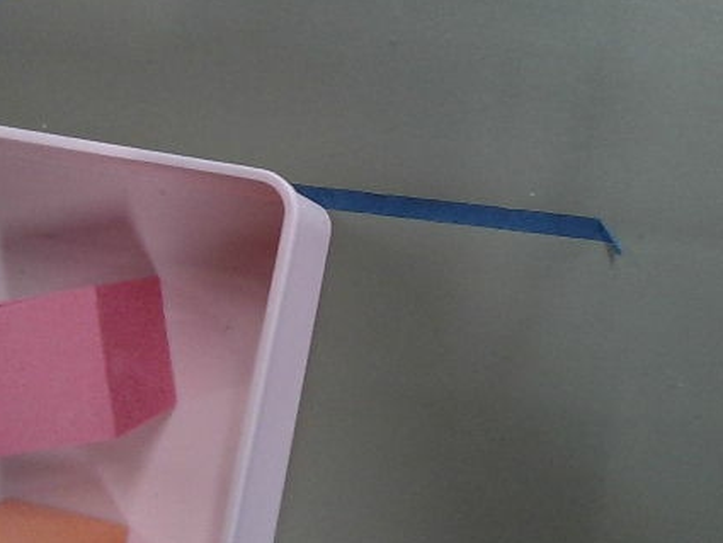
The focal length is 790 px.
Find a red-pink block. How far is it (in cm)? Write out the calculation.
Location: (62, 370)
Edges: (53, 293), (75, 443)
Apparent size = √((75 − 53)² + (443 − 293)²) = 152 px
Actual size ≈ 6.0 cm
Distance from the camera = focal length × actual size / apparent size = 790 × 6.0 / 152 = 31.2 cm
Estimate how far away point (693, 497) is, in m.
0.349
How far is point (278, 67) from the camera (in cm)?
37.2
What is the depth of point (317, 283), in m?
0.352
